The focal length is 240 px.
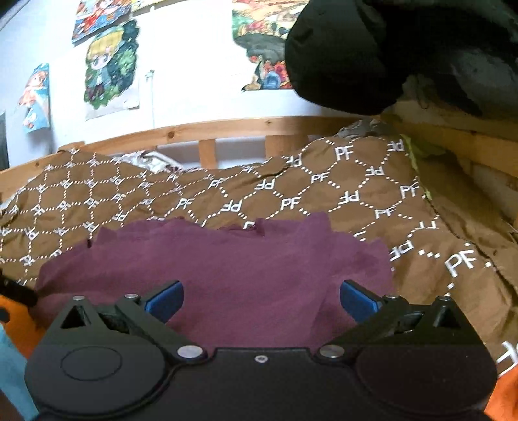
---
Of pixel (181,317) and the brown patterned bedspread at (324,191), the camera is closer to pixel (181,317).
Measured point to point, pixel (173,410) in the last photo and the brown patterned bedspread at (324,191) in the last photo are 38.6 centimeters apart.
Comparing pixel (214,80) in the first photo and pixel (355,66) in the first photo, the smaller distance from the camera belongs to pixel (355,66) in the first photo.
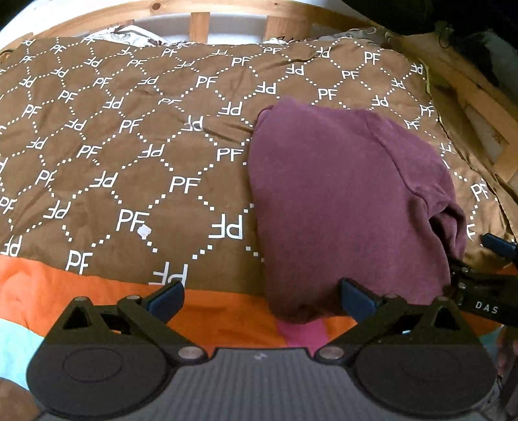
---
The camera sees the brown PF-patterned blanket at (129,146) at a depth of 27.2 centimeters.
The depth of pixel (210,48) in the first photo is 58.8 centimeters.
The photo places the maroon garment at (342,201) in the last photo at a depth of 19.2 centimeters.
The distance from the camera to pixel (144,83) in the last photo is 31.0 centimeters.
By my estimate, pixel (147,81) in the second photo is 31.2 centimeters from the camera.
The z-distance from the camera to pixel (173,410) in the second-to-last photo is 3.5 centimeters.
